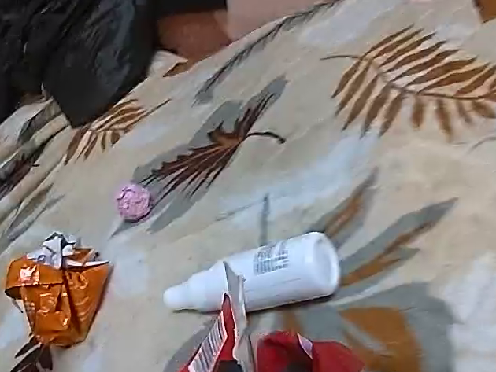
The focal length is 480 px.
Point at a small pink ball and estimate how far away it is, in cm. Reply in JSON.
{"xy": [135, 202], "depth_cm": 34.9}
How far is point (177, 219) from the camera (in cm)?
32.9
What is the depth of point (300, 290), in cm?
21.9
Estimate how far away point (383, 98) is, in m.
0.304
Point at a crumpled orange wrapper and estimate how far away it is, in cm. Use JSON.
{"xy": [60, 296], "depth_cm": 29.1}
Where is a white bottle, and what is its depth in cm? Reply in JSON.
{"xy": [272, 273], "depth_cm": 22.0}
